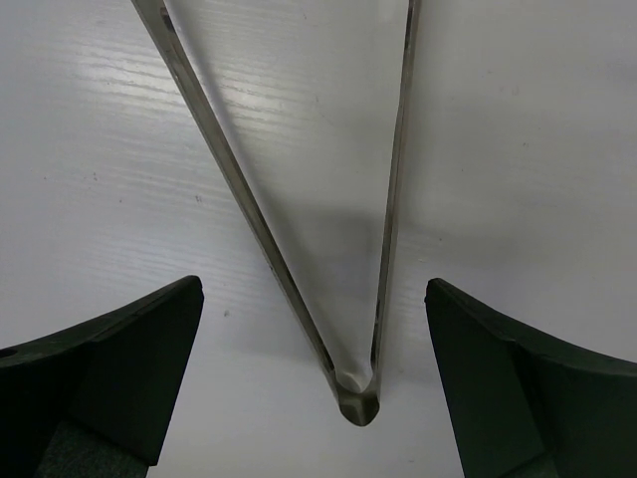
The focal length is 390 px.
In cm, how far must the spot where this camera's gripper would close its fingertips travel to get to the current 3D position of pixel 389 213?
5.9

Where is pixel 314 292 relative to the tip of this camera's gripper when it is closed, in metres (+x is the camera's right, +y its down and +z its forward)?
(-0.001, 0.009, 0.048)

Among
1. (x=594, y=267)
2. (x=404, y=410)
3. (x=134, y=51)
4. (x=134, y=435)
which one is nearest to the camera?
(x=134, y=435)

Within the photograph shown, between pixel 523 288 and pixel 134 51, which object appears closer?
pixel 134 51

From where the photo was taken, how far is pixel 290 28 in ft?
0.540

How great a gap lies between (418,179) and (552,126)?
0.209 feet

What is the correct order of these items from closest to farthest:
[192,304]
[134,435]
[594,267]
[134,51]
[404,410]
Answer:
[134,435], [192,304], [134,51], [594,267], [404,410]

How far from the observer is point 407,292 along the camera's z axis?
19.7cm

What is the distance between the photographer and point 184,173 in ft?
0.599

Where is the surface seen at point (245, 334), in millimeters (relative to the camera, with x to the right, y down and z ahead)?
(-43, 51, 205)

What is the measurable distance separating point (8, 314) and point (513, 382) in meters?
0.242

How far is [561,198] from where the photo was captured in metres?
0.182

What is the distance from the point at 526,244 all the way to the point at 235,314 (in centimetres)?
14.9

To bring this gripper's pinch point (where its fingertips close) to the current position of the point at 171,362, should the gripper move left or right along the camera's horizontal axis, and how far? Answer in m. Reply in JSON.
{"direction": "left", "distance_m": 0.043}

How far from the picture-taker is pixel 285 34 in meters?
0.165

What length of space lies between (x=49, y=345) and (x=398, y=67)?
157mm

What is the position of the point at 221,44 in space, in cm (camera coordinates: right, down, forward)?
(-4.6, -8.2, 16.7)

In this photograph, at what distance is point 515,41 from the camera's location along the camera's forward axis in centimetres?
16.4

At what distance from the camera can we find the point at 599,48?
0.164 m

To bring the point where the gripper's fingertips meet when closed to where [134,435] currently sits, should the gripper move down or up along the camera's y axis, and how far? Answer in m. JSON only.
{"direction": "down", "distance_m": 0.033}

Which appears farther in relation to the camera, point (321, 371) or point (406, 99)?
point (321, 371)

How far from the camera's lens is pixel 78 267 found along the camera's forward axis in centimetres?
19.6

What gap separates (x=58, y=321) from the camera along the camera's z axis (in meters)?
0.205

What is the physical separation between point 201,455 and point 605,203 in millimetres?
255

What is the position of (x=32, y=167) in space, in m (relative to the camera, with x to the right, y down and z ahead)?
(-0.140, -0.032, 0.183)

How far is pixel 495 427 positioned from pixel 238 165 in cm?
14.4
